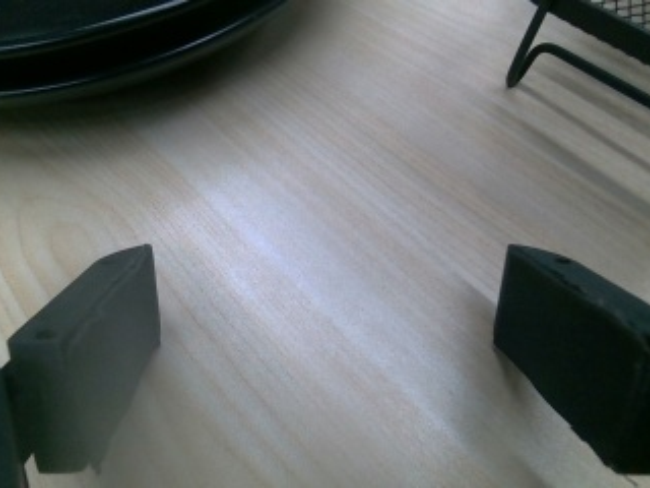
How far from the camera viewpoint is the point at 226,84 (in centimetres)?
14.1

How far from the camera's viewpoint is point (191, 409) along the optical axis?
94 mm

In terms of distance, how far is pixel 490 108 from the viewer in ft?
0.466

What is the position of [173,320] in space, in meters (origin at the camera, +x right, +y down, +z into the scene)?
(-0.036, 0.018, 0.103)

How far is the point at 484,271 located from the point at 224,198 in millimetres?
71

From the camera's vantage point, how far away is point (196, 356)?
99 mm

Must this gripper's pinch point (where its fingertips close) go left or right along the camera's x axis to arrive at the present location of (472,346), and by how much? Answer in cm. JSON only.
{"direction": "right", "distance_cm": 3.5}

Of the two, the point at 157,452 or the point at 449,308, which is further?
the point at 449,308

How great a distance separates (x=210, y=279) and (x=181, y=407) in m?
0.031

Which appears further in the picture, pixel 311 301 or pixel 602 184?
pixel 602 184

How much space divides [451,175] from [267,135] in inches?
2.16

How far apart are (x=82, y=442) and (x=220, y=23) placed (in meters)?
0.099

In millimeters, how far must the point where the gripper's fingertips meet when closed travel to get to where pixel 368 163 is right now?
36

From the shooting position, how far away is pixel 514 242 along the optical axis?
0.391ft

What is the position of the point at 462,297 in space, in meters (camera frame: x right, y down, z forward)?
(0.033, 0.013, 0.111)

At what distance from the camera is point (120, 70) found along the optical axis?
10.3 cm

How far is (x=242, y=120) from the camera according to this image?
134 mm

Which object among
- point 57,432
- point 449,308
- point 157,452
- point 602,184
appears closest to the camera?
point 57,432

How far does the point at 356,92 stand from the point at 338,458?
0.106 m

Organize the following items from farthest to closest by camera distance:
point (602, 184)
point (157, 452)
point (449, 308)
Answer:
1. point (602, 184)
2. point (449, 308)
3. point (157, 452)

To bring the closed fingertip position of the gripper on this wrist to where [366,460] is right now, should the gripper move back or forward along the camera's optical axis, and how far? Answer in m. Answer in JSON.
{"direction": "back", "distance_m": 0.021}

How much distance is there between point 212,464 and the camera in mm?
89

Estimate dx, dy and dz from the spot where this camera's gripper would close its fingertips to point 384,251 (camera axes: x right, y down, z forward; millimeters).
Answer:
(16, -4, 3)

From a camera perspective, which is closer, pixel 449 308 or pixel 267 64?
pixel 449 308

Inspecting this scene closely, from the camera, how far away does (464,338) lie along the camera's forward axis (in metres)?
0.106

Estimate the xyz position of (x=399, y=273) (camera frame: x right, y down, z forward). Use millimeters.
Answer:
(18, 7, 113)

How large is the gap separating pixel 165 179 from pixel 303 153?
0.132ft
